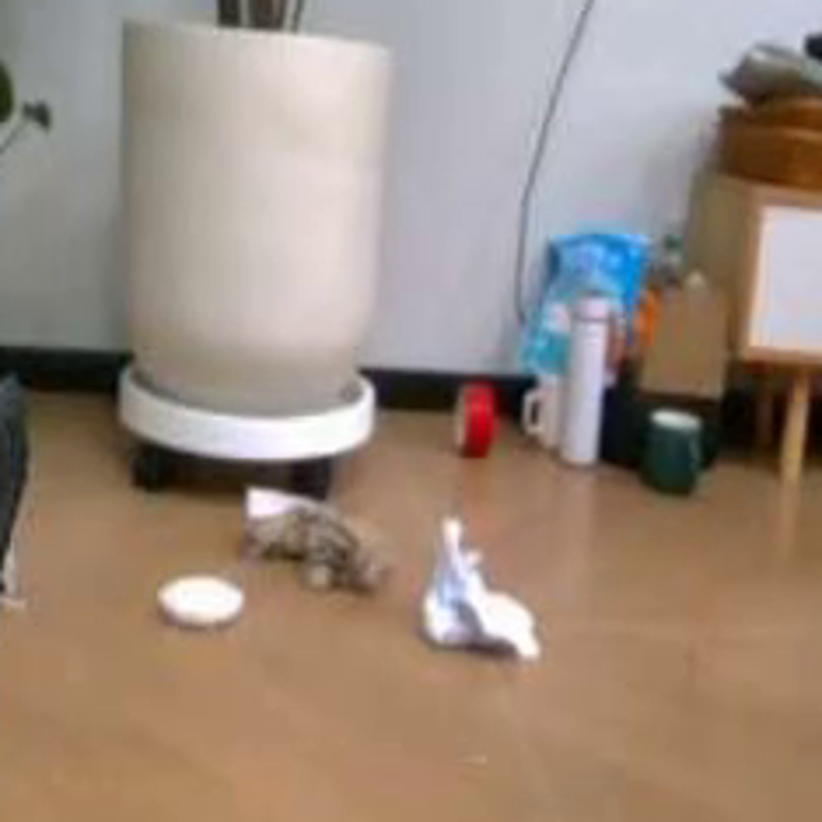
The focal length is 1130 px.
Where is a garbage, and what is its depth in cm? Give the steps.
Position in the image: (288, 526)
Endpoints: (246, 509), (384, 578)
Apparent span = √((384 - 246)² + (578 - 509)²) = 154 px
Real span ≈ 20.0 cm
Distance = focal length · real span / apparent span = 1130 · 20.0 / 154 = 146.8 cm
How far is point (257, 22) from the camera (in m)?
1.629
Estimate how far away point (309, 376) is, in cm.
158.6
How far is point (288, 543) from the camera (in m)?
1.430
